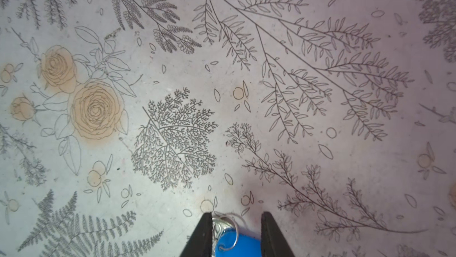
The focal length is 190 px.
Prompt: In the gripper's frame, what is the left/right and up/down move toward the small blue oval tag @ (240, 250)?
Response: 0.003 meters to the right, 0.034 meters down

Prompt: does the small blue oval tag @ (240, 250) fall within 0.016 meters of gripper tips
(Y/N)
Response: N

